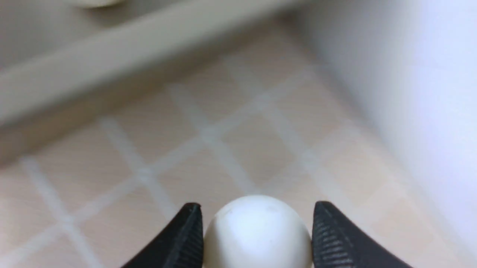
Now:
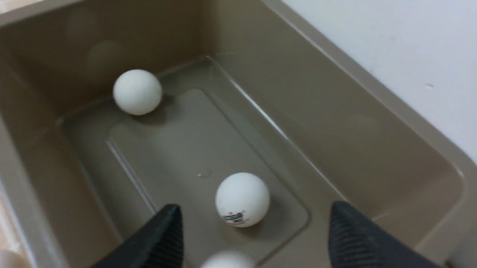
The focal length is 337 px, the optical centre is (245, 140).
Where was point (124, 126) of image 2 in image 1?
out of view
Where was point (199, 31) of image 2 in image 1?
out of view
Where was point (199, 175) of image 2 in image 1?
out of view
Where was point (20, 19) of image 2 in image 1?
out of view
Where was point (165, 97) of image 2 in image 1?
out of view
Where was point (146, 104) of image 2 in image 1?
out of view
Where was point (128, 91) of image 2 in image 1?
out of view
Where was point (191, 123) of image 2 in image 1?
out of view
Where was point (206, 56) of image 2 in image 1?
out of view
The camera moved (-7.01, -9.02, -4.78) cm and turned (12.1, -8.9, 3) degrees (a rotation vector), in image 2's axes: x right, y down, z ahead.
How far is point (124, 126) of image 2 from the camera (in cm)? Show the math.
Same point in image 1: out of view, so can't triangulate
Depth by eye ≈ 29.9 cm
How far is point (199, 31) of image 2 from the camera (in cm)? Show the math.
Same point in image 1: out of view, so can't triangulate
Depth by eye ≈ 33.5 cm
